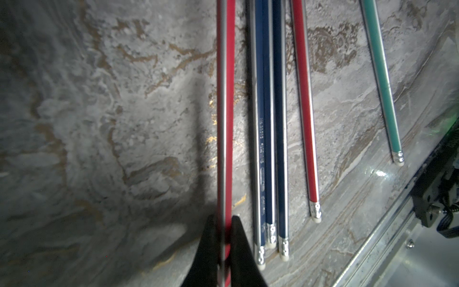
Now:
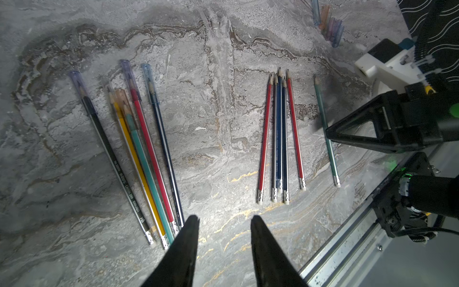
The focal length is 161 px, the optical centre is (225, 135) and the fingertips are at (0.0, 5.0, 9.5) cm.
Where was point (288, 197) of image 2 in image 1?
[287, 243]
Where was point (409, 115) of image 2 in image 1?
out of view
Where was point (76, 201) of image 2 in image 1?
out of view
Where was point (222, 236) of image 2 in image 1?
out of view
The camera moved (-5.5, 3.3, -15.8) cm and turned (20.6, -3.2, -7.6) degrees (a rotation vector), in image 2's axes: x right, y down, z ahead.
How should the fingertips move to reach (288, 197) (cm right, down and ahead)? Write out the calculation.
In image 1: (287, 243)
Lens distortion: small
Corrected for the turn = (287, 243) rotated by (-20.6, 3.2, 7.6) degrees = (301, 380)
Disparity in y = 380 − 197 = 183 px
Pixels from centre = 380 − 135 = 245 px
Depth = (focal length × move down − pixels from centre × move ahead) ÷ disparity = (161 × 3.3 − 245 × (-15.8)) ÷ 183 = (531.3 − (-3871)) ÷ 183 = 4402.3 ÷ 183 = 24.1 cm
Right of the camera ≈ 9.4 cm
Down from the camera ≈ 8.6 cm
From the fingertips = (right, down, depth) − fingertips = (9.4, 8.6, 24.1) − (0.0, 5.0, 9.5) = (9.4, 3.6, 14.6) cm
Would the fingertips close on that exact spot? no
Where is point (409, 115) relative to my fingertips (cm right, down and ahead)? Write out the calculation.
In image 1: out of view, so can't triangulate
Estimated depth ≈ 19.3 cm
Right of the camera ≈ 22.2 cm
Down from the camera ≈ -2.2 cm
From the fingertips = (right, down, depth) − fingertips = (22.2, -2.2, 19.3) − (0.0, 5.0, 9.5) = (22.2, -7.2, 9.8) cm
Would the fingertips close on that exact spot? no
